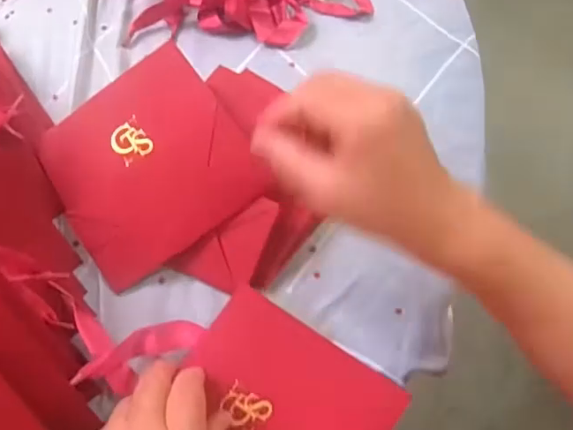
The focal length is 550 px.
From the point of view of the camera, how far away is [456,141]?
1.541ft

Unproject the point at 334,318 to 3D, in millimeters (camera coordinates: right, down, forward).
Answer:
(35, 73, 382)

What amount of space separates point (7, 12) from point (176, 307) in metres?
0.375

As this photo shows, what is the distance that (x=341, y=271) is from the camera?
0.399m

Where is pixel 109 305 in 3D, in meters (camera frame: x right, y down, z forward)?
(-0.122, 0.064, 0.362)

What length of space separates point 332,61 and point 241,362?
0.958 feet

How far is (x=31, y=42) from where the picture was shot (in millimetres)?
472

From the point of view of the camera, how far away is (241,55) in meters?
0.486

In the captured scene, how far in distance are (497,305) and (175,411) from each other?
0.624ft

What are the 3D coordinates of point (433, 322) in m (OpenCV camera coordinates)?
(0.111, 0.080, 0.390)

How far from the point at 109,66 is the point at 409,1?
1.064 ft

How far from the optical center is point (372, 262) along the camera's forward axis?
0.404 metres

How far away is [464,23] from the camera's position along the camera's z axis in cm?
54.5

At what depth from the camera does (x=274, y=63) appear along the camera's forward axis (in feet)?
1.588

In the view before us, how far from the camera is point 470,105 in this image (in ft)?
1.611

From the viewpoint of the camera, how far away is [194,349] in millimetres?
344
